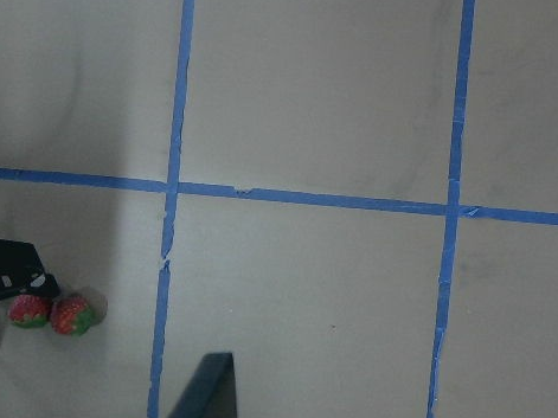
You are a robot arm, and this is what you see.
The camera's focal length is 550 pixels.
gripper advance needed to reach the red strawberry located at [30, 310]: 289 mm
the red strawberry located at [30, 310] left/right of gripper: left
